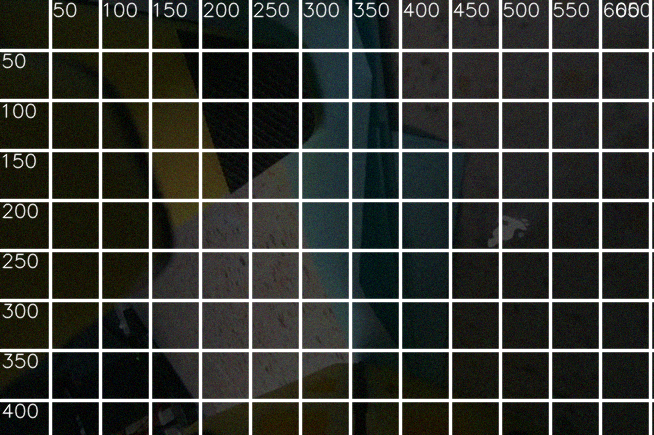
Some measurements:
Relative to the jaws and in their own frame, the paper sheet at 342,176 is 4 mm to the left, 46 mm up and 5 mm forward.
